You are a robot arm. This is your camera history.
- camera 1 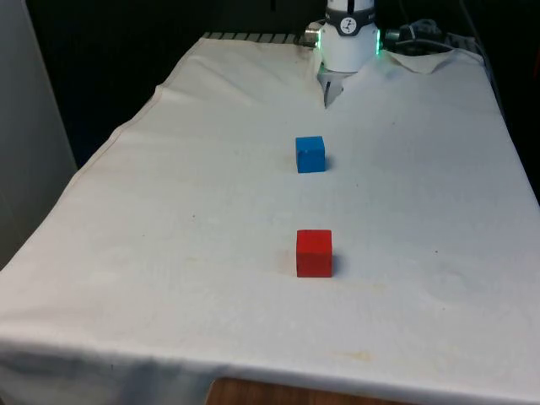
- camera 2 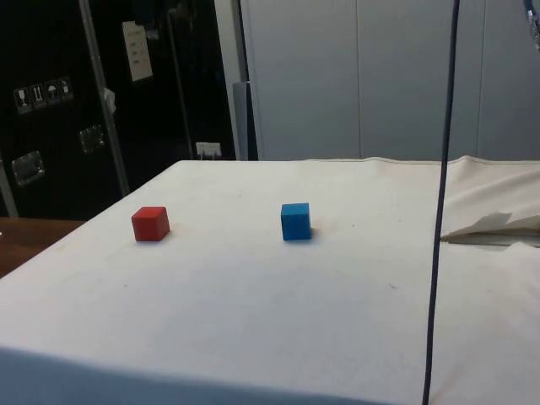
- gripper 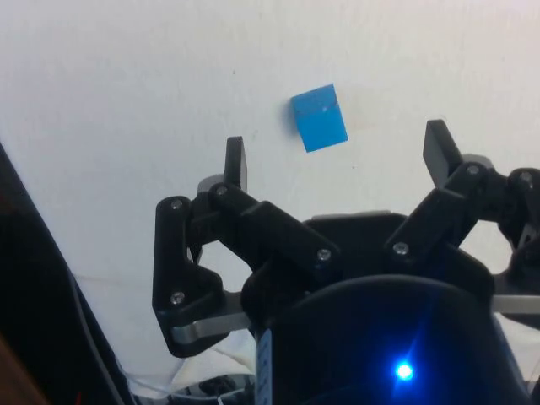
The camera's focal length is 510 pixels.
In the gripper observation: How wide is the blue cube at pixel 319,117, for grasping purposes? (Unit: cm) Just about 4.9 cm.
